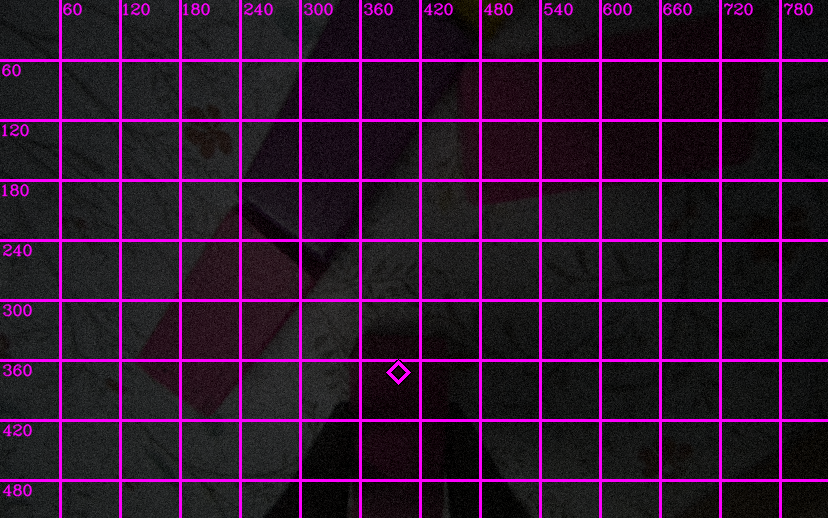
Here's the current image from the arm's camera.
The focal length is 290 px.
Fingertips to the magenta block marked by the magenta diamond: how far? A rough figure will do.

approximately 3cm

